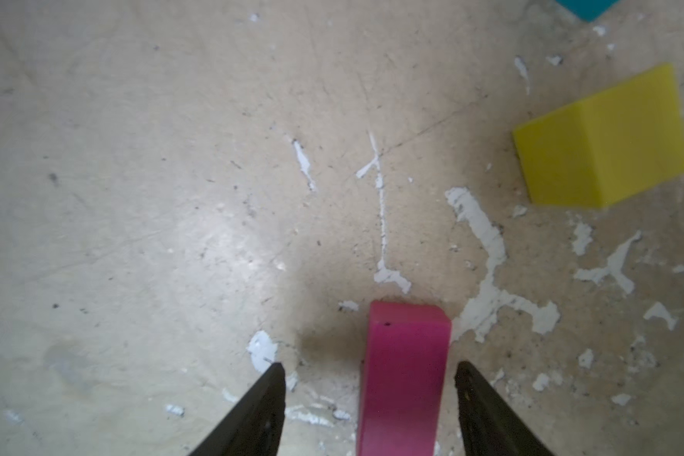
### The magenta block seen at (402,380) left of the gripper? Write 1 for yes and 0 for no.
0

